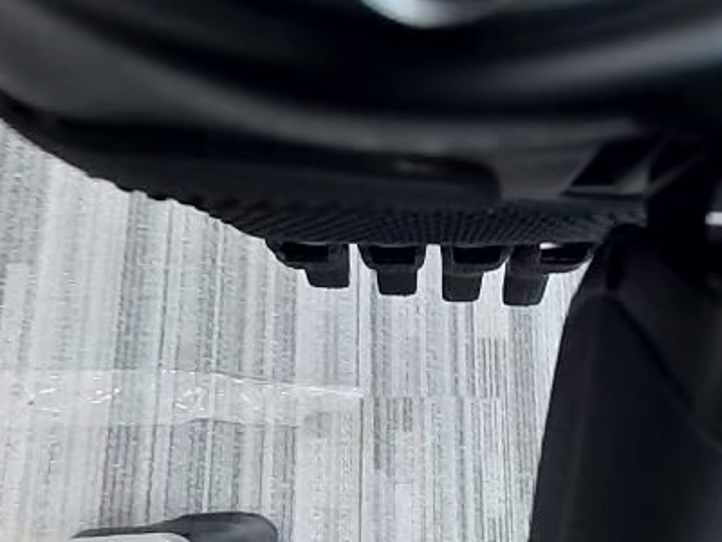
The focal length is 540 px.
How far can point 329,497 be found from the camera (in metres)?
0.555

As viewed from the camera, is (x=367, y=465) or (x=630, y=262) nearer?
(x=630, y=262)

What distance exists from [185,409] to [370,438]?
7.61 inches

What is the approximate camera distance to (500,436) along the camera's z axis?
0.588 m

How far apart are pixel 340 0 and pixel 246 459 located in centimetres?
56.8

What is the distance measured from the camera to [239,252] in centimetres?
61.3

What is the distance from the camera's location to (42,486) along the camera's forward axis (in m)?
0.543

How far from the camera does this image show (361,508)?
0.554m

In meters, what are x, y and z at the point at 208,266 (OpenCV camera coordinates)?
(-0.160, -0.002, 0.608)

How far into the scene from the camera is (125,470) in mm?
551

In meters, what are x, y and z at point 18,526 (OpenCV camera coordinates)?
(-0.321, 0.243, 0.533)

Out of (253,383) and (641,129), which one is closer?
(641,129)

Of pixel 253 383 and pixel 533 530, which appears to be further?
pixel 253 383

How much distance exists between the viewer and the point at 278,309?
60.2 cm

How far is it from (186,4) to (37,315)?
61.6 centimetres

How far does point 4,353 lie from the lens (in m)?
0.571

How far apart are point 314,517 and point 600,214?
55.8 centimetres

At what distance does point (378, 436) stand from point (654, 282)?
560 millimetres

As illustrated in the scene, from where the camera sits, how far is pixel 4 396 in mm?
561

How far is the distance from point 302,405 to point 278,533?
0.428 ft

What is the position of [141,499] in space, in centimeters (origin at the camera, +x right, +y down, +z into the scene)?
(-21.5, 22.7, 54.6)
